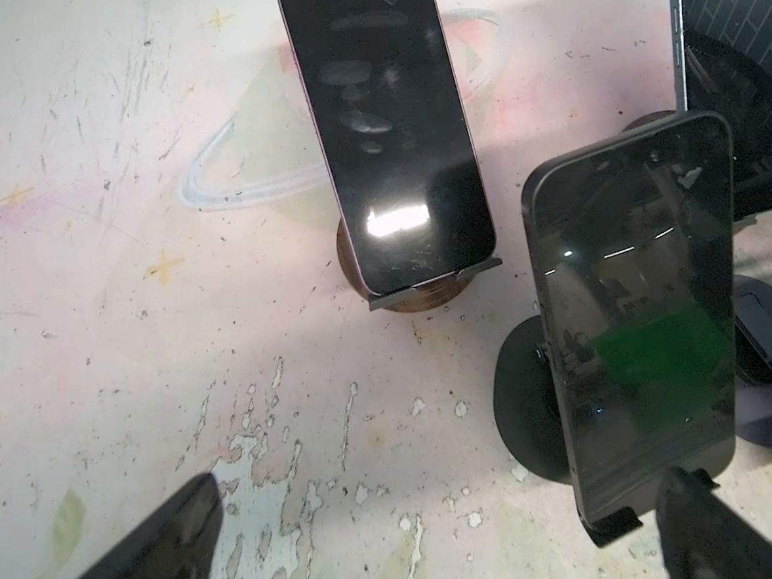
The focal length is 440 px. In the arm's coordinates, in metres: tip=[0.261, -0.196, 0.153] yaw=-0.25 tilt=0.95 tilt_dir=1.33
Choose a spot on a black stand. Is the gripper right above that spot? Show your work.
Black stand: at (525, 403)
Spot straight below the gripper: (437, 486)
Error right in the image ≈ 0.048 m
Error up in the image ≈ 0.036 m
Image right, in the arm's axes = (cos(yaw), sin(yaw)) = (cos(-0.25), sin(-0.25)) = (0.969, -0.247)
Image up, in the arm's axes = (-sin(yaw), cos(yaw)) = (0.247, 0.969)
Move = error right × image right + error up × image up = 0.048 × (0.969, -0.247) + 0.036 × (0.247, 0.969) = (0.055, 0.023) m
Target = tip + move = (0.261, -0.196) + (0.055, 0.023) = (0.316, -0.173) m
Distance to move = √(0.055² + 0.023²) = 0.060 m
Lined up (within 0.02 m)? 0.060 ≥ 0.02, so no
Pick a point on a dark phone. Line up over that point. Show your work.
Dark phone: at (633, 308)
Spot straight below the gripper: (437, 486)
Error right in the image ≈ 0.068 m
Error up in the image ≈ 0.049 m
Image right, in the arm's axes = (cos(yaw), sin(yaw)) = (cos(-0.25), sin(-0.25)) = (0.969, -0.247)
Image up, in the arm's axes = (-sin(yaw), cos(yaw)) = (0.247, 0.969)
Move = error right × image right + error up × image up = 0.068 × (0.969, -0.247) + 0.049 × (0.247, 0.969) = (0.078, 0.031) m
Target = tip + move = (0.261, -0.196) + (0.078, 0.031) = (0.339, -0.165) m
Distance to move = √(0.078² + 0.031²) = 0.084 m
Lined up already (within 0.02 m)? 0.084 ≥ 0.02, so no
